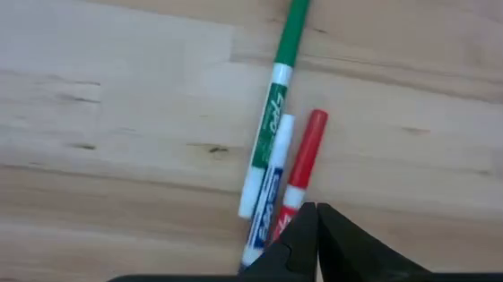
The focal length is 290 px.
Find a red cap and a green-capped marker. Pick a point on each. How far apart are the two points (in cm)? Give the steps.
Red cap: pixel (307, 151), depth ≈ 16.9 cm
Green-capped marker: pixel (285, 57), depth ≈ 16.5 cm
Gap in the image plane ≈ 5.5 cm
Depth gap = 16.9 − 16.5 = 0.4 cm
Straight-line distance = √(gap in the image plane² + depth gap²) = √(5.5² + 0.4²) = 5.5 cm
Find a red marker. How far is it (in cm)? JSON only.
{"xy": [296, 191], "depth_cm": 17.0}
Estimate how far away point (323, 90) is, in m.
0.176
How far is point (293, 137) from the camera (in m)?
0.176
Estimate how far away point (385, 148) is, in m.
0.181
